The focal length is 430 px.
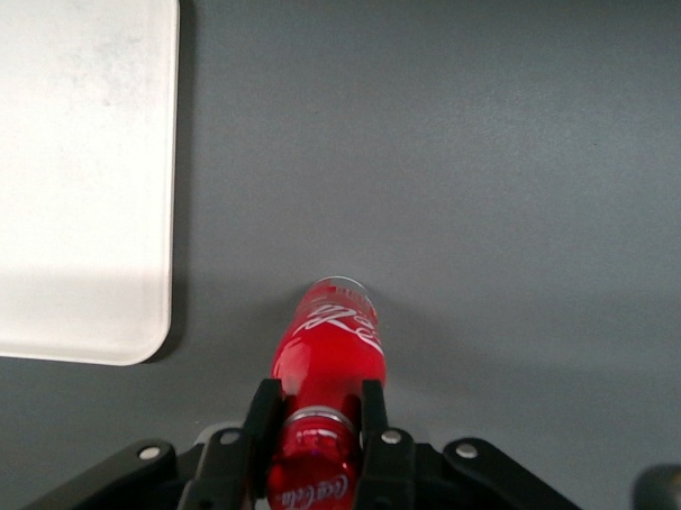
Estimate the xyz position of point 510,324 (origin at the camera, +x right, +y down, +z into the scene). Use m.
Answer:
(0.119, 0.048, 0.301)

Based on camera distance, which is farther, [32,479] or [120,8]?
[32,479]

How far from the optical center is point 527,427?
30.9 centimetres

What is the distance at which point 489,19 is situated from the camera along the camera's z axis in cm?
27.8

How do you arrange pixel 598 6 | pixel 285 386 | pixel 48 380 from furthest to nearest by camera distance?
pixel 48 380, pixel 598 6, pixel 285 386

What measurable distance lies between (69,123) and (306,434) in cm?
27.5

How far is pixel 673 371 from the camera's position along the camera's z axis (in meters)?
0.303

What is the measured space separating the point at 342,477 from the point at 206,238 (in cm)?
21.3

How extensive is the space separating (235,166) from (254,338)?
0.390 ft

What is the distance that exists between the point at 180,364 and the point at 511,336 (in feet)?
0.769

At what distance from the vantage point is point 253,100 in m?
0.285

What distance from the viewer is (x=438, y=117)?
0.285m

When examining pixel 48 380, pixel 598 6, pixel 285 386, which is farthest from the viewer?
pixel 48 380

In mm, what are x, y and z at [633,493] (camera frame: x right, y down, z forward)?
(215, 176, 314)

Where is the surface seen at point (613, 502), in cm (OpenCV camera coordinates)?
(20.1, 18.3, 31.5)

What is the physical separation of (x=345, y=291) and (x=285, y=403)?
120mm

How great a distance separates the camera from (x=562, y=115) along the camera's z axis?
28.4cm

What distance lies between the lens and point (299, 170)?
0.290m

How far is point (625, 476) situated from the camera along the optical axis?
0.313 metres

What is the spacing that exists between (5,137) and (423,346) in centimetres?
31.7

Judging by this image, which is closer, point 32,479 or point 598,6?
point 598,6

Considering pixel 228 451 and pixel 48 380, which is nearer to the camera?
pixel 228 451

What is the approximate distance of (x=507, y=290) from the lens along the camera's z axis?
29.8cm
